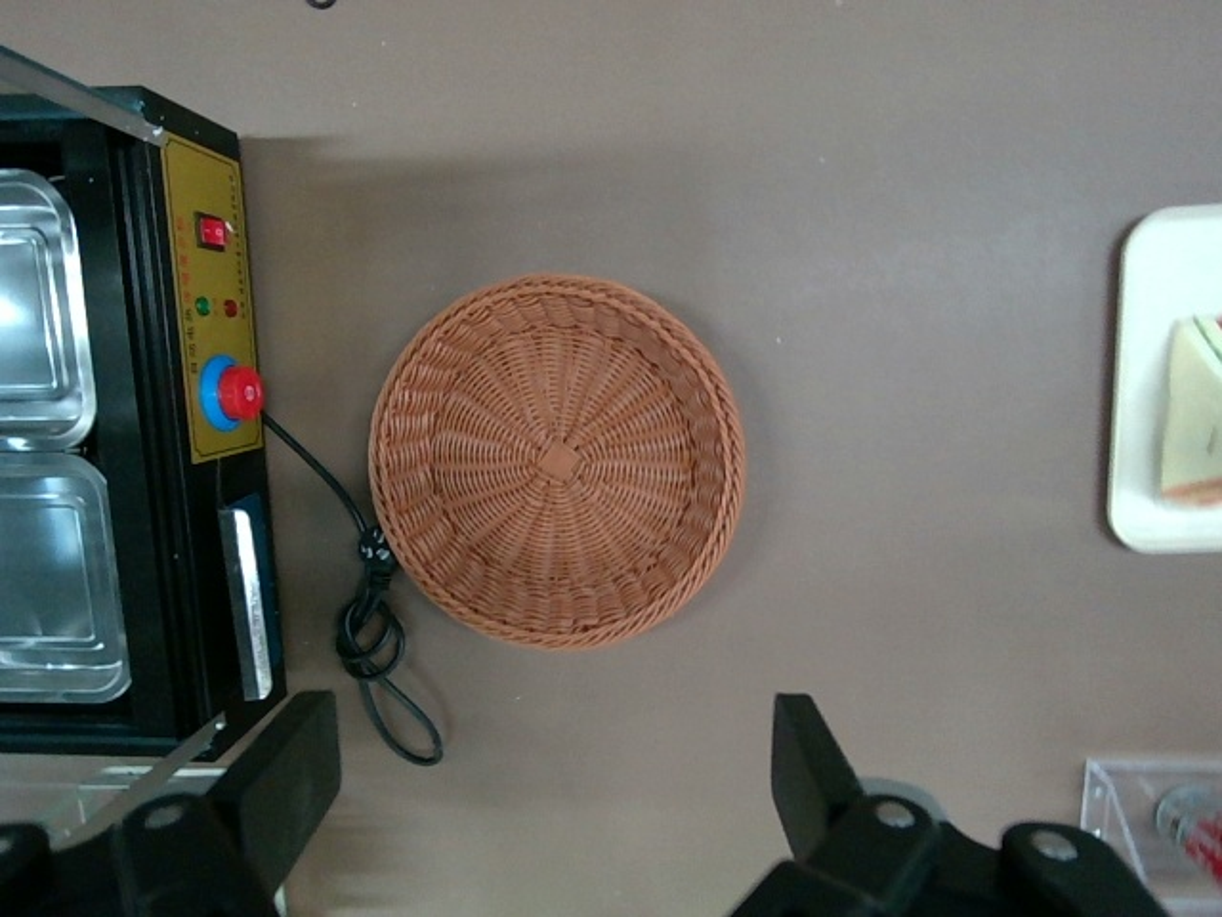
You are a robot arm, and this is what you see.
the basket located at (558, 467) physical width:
29 centimeters
